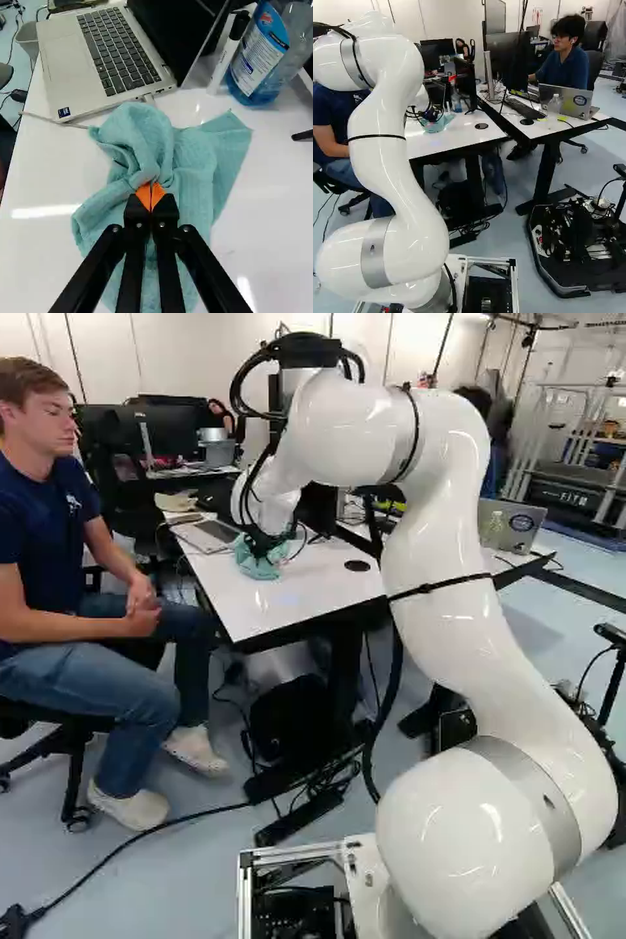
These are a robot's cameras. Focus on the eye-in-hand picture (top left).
Input: In this picture, how far from the camera is pixel (53, 151)?
Output: approximately 0.233 meters
Input: Guess how far the blue-green cloth towel near (199, 163) is from the lens.
Output: approximately 0.200 meters
Input: Do you think the white tabletop near (287, 228) or the silver laptop near (66, 62) is closer to the camera?
Output: the white tabletop
Input: Find the depth of pixel (307, 10).
Output: approximately 0.175 meters
Input: I need to know if pixel (36, 183) is closer than 0.51 meters to the camera. Return a boolean.
Output: true
Input: is pixel (290, 62) nearer to camera compared to pixel (65, 82)
Return a boolean.
Output: true
Input: Which one is less deep in the scene, pixel (122, 92) or pixel (128, 9)?
Output: pixel (122, 92)
